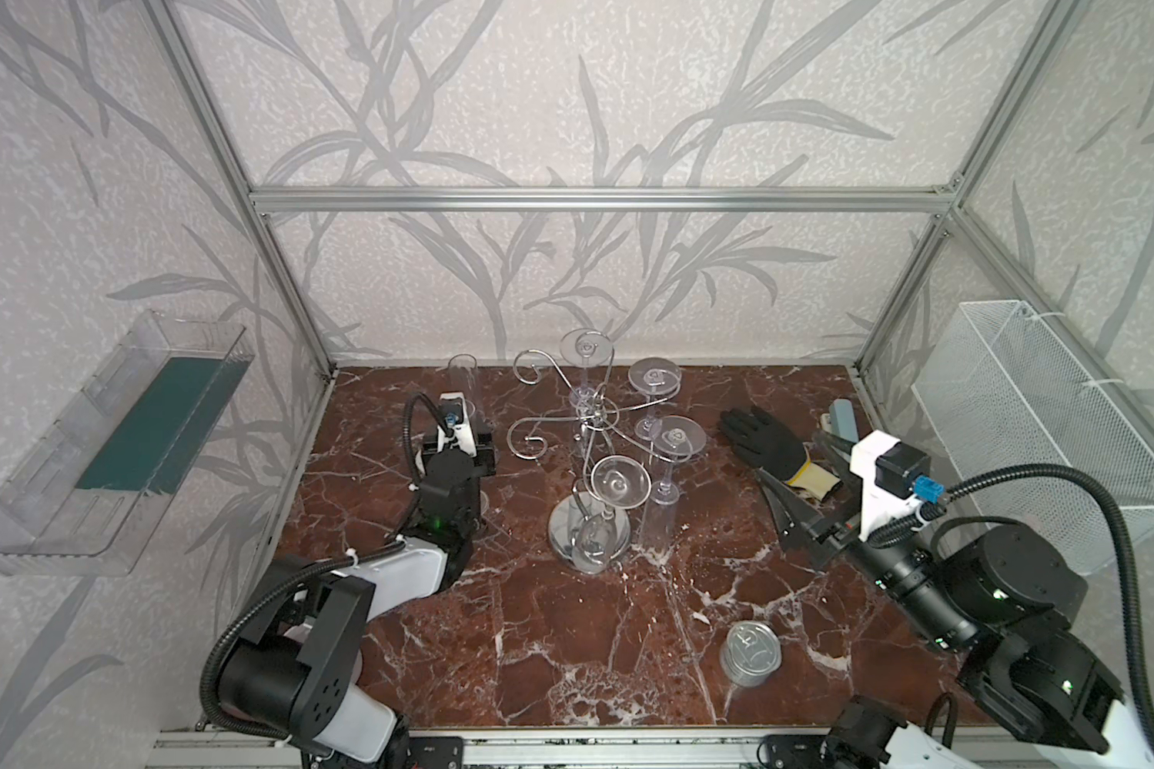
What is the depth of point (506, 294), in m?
1.14
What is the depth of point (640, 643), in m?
0.86
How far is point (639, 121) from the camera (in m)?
0.90
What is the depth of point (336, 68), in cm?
82.6
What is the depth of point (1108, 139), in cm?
72.2
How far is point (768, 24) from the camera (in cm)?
79.2
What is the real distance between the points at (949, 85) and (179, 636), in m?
1.40
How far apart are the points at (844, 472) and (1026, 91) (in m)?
0.71
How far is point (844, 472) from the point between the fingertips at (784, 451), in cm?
6.5
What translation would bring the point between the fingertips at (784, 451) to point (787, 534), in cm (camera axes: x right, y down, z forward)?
-0.9, 7.5, -3.4
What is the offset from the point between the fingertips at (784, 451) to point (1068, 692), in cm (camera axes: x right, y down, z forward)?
15.4, 16.7, -14.5
